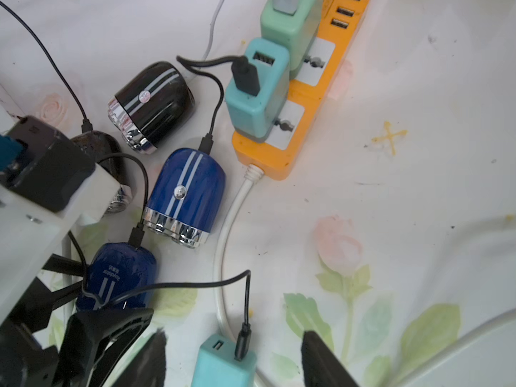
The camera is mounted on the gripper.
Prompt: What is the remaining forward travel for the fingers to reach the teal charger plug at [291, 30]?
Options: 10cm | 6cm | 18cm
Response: 10cm

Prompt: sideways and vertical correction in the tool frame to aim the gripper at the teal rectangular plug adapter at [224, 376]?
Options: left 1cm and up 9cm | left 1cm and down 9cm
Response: left 1cm and down 9cm

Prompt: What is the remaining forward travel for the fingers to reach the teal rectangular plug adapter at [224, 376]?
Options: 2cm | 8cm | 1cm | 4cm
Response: 4cm

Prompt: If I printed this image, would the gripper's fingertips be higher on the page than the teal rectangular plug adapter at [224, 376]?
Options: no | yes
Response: yes

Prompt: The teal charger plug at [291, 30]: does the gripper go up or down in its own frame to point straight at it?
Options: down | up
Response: up

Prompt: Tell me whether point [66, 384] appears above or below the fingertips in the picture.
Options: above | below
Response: below

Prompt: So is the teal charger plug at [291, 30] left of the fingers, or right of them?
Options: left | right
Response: right

